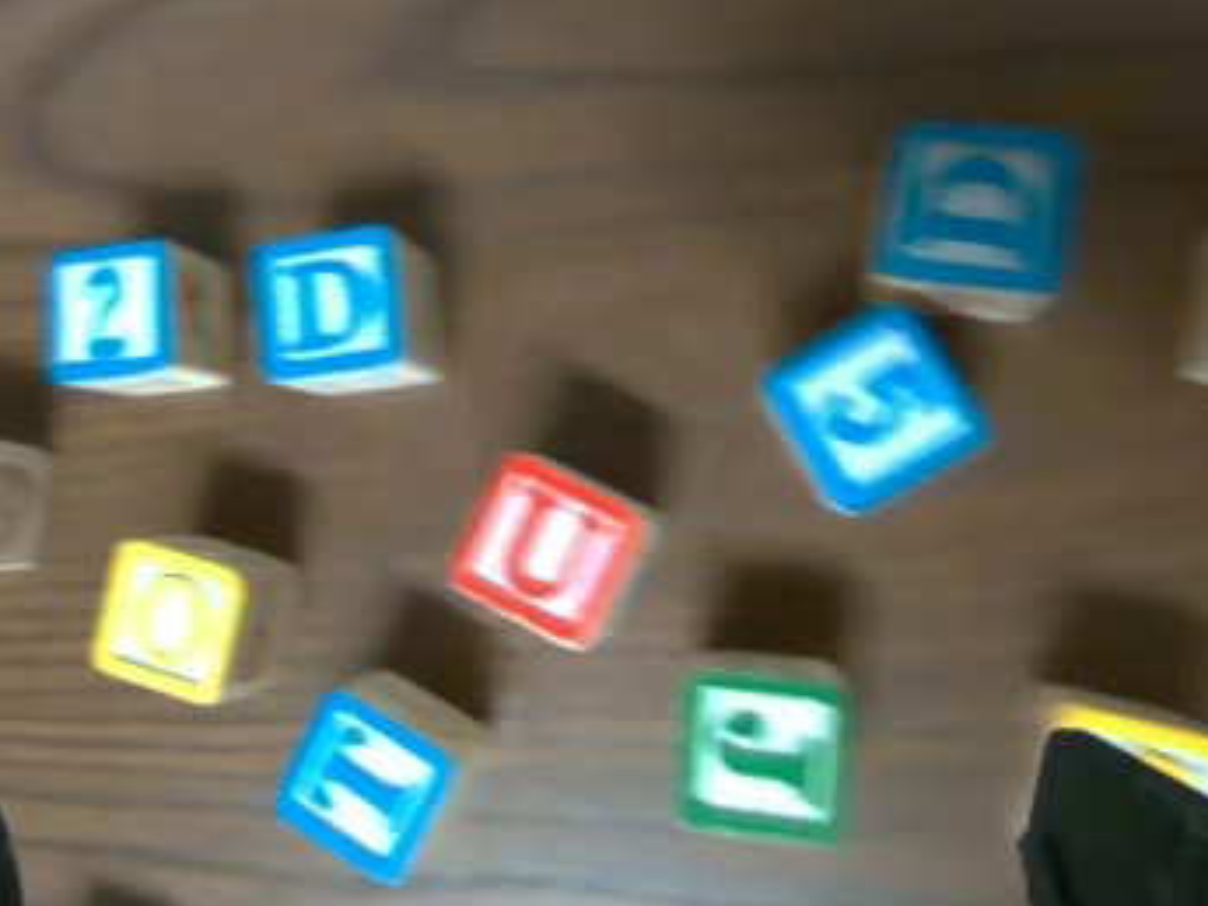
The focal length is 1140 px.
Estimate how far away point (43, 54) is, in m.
0.295
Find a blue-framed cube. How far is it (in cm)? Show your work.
Pixel: (877, 418)
Edges: (797, 457), (949, 364)
Size in the image = √((949 − 797)² + (457 − 364)²) = 178 px
True size ≈ 3.2 cm
Distance from the camera = focal length × true size / size in the image = 1140 × 3.2 / 178 = 20.5 cm
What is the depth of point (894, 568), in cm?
23.6
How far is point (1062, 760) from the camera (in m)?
0.090
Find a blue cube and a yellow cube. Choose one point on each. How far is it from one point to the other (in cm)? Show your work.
Blue cube: pixel (341, 281), depth ≈ 23.7 cm
Yellow cube: pixel (201, 592), depth ≈ 24.2 cm
Difference across the image ≈ 7.2 cm
Depth difference = 24.2 − 23.7 = 0.5 cm
Total distance = √(difference across the image² + depth difference²) = √(7.2² + 0.5²) = 7.2 cm
